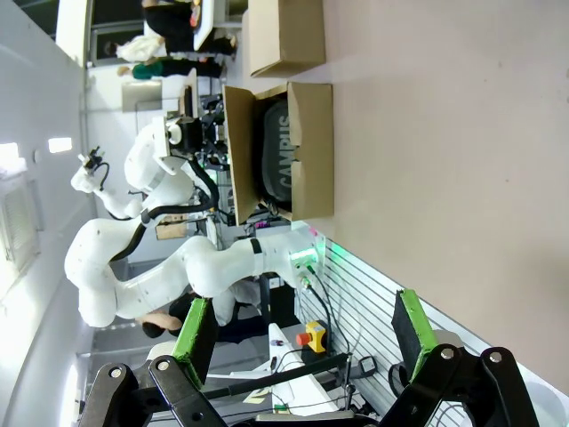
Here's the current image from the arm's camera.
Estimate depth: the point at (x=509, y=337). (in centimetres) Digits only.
27.2
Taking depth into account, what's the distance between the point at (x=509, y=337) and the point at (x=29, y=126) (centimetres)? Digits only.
381.4
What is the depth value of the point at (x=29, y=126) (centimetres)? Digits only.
251.6
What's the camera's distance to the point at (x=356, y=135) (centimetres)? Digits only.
49.5
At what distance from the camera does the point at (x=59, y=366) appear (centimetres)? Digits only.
254.6
